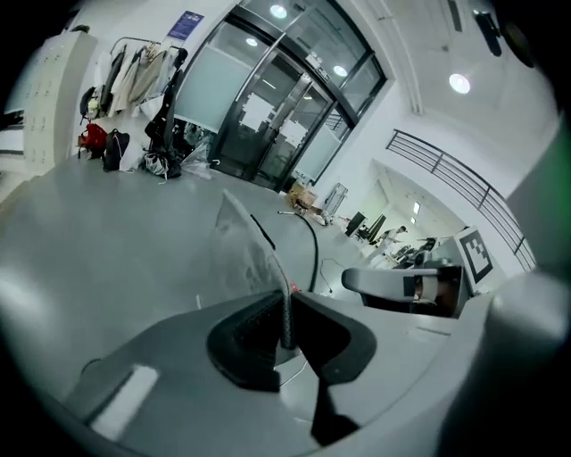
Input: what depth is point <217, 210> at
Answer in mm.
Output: 1416 millimeters
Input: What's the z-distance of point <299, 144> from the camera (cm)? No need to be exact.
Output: 269 centimeters
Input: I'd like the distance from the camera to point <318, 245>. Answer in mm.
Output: 2137 millimeters
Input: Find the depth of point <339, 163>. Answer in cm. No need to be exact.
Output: 318 centimeters
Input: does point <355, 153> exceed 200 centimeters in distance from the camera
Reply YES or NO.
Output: YES
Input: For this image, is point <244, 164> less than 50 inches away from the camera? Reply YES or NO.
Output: NO
